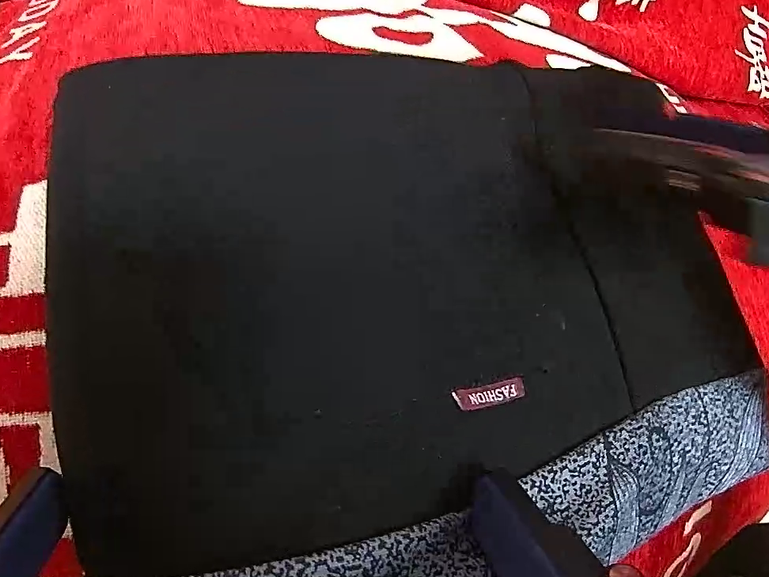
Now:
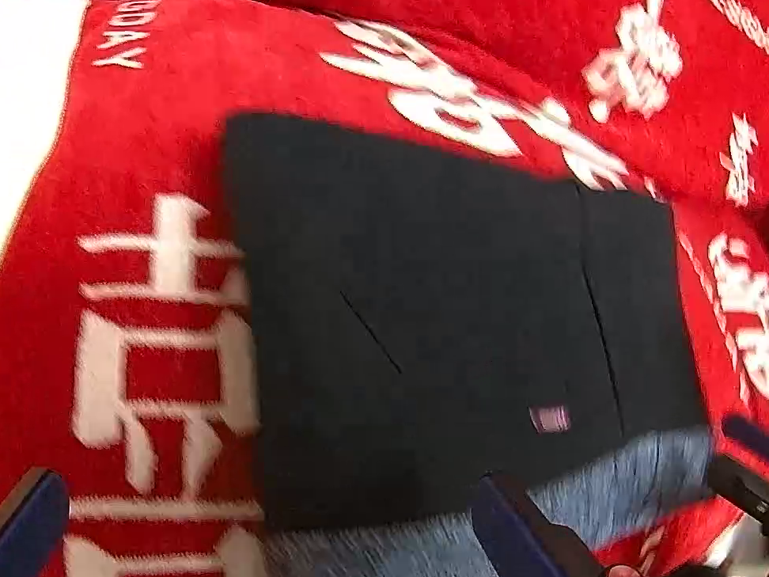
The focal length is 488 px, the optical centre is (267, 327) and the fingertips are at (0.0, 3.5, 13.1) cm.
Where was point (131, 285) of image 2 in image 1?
out of view
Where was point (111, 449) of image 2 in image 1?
out of view
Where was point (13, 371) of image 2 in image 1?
out of view
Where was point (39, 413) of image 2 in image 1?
out of view
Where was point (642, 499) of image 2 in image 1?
[677, 479]
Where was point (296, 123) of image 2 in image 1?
[129, 64]
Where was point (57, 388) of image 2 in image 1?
out of view
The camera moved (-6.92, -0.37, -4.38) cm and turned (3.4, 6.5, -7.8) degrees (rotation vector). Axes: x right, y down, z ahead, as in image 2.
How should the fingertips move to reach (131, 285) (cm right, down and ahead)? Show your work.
Match in image 1: out of view, so can't triangulate
Estimated depth ≈ 20.4 cm
Right of the camera = (x − centre x) × depth ÷ focal length = (131 − 267) × 20.4 ÷ 488 = -5.7 cm
Down from the camera = (y − centre y) × depth ÷ focal length = (285 − 327) × 20.4 ÷ 488 = -1.8 cm
From the fingertips = (right, down, depth) − fingertips = (-5.7, -1.8, 20.4) − (0.0, 3.5, 13.1) = (-5.7, -5.3, 7.3) cm
If I closed now, would that point be between the fingertips? no
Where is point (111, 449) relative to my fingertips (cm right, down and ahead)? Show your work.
Match in image 1: out of view, so can't triangulate
Estimated depth ≈ 17.4 cm
Right of the camera ≈ -5.9 cm
Down from the camera ≈ 4.6 cm
From the fingertips = (right, down, depth) − fingertips = (-5.9, 4.6, 17.4) − (0.0, 3.5, 13.1) = (-5.9, 1.1, 4.3) cm
If I closed now, would that point be between the fingertips? no
